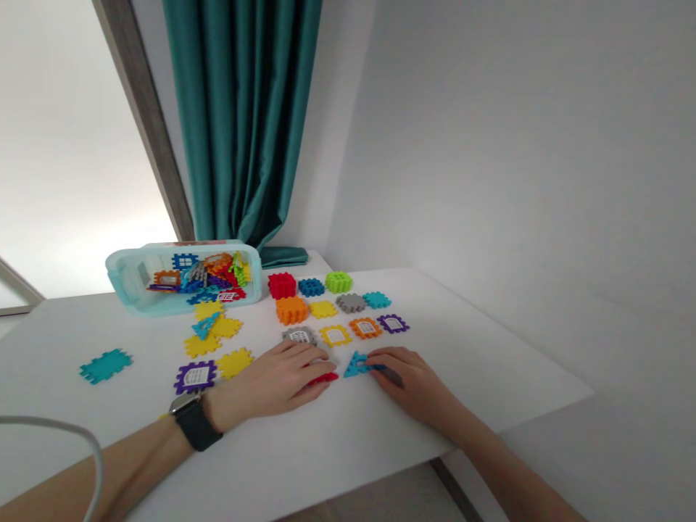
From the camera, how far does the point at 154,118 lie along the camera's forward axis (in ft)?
1.994

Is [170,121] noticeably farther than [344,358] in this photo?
Yes

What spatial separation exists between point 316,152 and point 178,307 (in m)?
0.999

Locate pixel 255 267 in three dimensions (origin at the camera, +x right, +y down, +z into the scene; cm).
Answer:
(-17.9, 1.7, 41.7)

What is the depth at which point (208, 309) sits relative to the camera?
1.333ft

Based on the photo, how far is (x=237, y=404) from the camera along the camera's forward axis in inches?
9.25

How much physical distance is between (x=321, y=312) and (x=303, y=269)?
612 millimetres

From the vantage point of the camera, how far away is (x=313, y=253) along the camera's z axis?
1.259 m

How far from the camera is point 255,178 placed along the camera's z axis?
799mm

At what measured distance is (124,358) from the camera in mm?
299

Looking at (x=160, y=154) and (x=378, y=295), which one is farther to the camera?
(x=160, y=154)

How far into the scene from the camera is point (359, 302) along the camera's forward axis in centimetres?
50.2

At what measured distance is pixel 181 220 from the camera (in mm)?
864

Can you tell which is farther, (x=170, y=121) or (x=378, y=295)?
(x=170, y=121)

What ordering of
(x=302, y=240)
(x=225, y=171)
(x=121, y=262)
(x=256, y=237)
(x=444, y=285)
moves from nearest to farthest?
(x=121, y=262) → (x=444, y=285) → (x=225, y=171) → (x=256, y=237) → (x=302, y=240)

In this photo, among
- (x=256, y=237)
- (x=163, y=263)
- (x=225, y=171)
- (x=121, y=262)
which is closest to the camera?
(x=121, y=262)

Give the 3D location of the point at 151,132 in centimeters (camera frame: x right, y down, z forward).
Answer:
(-63.0, -55.5, 62.9)

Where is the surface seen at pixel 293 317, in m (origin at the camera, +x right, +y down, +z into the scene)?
(-0.105, 0.143, 0.419)

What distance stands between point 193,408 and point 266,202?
870mm

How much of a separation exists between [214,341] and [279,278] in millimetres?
199

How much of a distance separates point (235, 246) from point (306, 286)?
0.661 ft

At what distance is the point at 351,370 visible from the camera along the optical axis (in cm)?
36.4

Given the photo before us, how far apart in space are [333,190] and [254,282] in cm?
81.9
